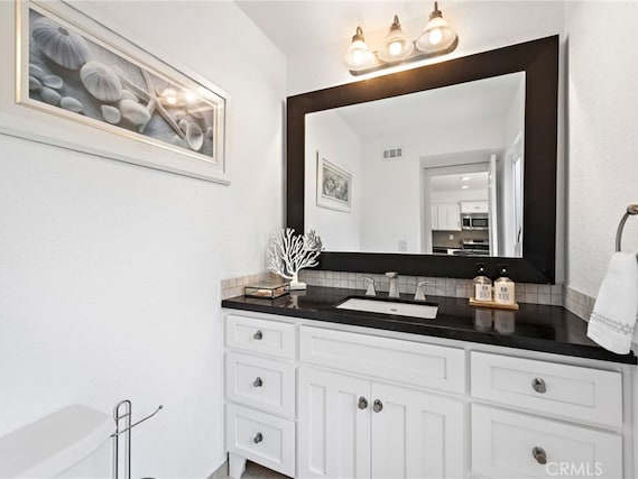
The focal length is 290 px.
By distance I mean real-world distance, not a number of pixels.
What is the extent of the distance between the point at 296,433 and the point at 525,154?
1646mm

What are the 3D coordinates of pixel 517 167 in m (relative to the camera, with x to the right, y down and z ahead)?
(0.97, -0.35, 1.37)

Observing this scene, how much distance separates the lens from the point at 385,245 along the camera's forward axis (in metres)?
1.69

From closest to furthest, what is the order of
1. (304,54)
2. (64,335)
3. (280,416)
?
(64,335) < (280,416) < (304,54)

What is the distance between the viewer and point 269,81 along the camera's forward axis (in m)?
1.80

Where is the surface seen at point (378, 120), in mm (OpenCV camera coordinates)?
(351, -690, 1676)

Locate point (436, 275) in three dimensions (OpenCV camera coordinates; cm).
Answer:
(64, 19, 154)

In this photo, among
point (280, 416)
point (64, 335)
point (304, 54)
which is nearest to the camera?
point (64, 335)

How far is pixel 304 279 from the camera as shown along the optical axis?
1.91 meters

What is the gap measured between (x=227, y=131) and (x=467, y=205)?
1277mm

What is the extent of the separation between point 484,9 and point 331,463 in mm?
2250

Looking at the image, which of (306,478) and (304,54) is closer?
(306,478)

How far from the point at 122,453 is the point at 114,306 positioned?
51cm

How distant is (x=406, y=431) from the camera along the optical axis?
1.06 m

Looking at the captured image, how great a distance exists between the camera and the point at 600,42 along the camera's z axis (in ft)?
3.14

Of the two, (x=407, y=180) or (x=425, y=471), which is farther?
(x=407, y=180)

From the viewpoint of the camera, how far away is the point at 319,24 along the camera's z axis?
1654mm

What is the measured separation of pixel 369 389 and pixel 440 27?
1.71 m

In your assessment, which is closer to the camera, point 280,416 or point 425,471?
point 425,471

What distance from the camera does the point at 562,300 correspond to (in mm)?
1297

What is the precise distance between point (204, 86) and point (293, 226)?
89 centimetres

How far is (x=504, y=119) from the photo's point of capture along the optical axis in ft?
4.65

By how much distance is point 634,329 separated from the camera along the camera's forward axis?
2.05ft
